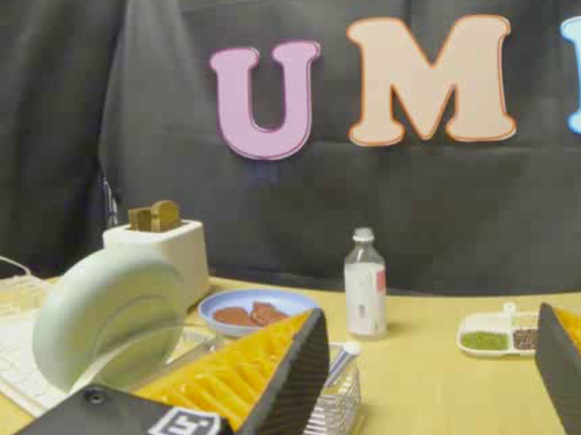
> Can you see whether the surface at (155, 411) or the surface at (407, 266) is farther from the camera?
Looking at the surface at (155, 411) and the surface at (407, 266), the one further back is the surface at (407, 266).
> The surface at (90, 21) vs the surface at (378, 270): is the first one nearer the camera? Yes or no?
no
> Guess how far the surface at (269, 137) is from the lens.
In this image, the depth of the surface at (269, 137) is roughly 1.051 metres.
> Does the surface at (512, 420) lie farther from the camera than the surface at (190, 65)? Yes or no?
no
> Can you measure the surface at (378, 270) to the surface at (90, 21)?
As the crow flies, the surface at (378, 270) to the surface at (90, 21) is 1.100 metres.
